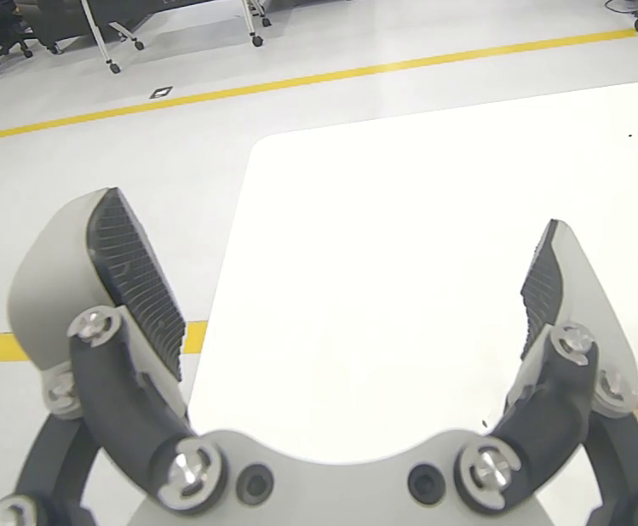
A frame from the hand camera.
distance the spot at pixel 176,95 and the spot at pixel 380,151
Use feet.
7.7ft.

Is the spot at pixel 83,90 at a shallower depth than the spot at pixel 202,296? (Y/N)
N.

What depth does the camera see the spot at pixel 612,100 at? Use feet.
1.3ft.

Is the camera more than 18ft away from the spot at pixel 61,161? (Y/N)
N.

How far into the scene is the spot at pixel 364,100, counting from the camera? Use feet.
6.3ft.

